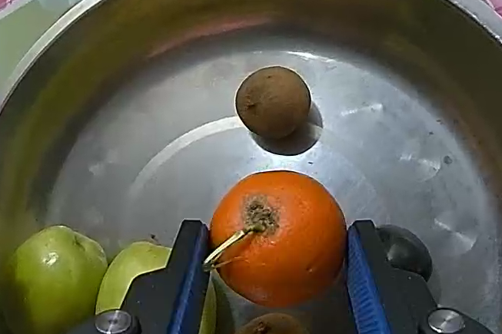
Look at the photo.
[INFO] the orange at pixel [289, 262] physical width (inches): 1.2
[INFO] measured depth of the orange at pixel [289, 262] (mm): 106
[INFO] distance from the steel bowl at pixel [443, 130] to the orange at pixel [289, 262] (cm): 8.3
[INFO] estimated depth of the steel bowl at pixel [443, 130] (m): 0.160
